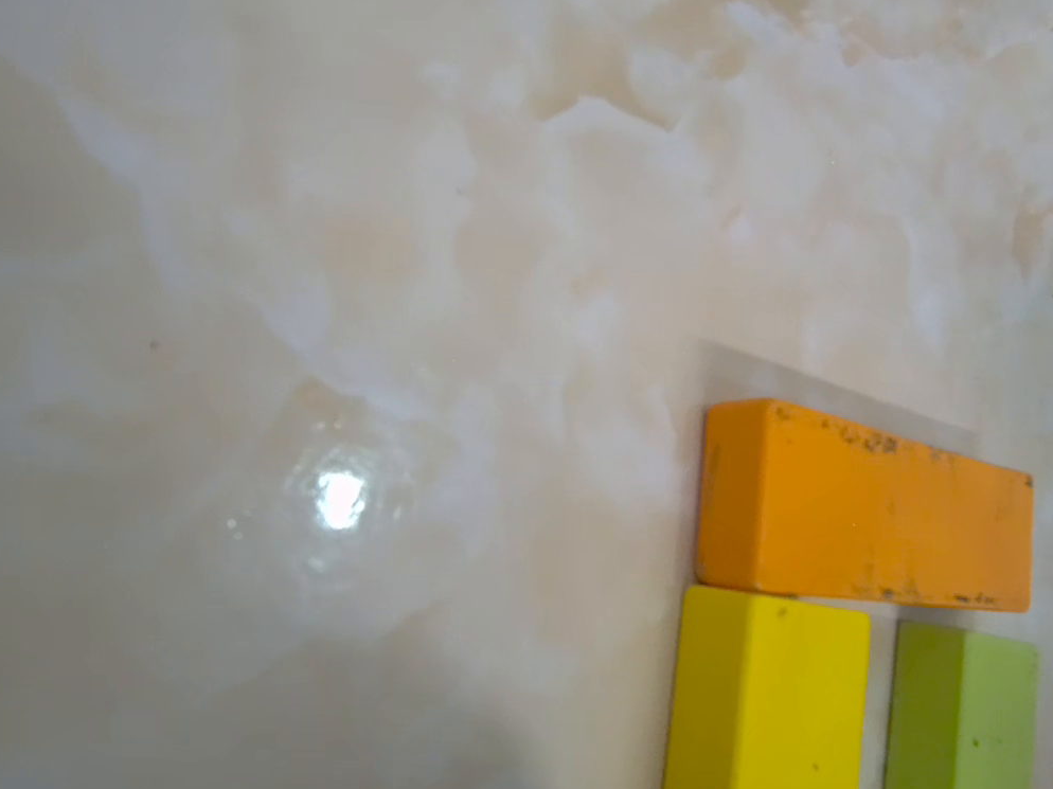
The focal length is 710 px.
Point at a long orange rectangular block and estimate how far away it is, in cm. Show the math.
Pixel: (834, 513)
Endpoints: (860, 598), (874, 430)
Apparent span = √((874 − 860)² + (598 − 430)²) = 169 px
True span ≈ 2.7 cm
Depth = focal length × true span ÷ apparent span = 710 × 2.7 ÷ 169 = 11.3 cm
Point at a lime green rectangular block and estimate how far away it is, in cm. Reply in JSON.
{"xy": [961, 724], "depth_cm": 13.5}
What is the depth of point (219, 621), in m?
0.079
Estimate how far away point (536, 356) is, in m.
0.103
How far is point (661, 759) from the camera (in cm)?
11.4
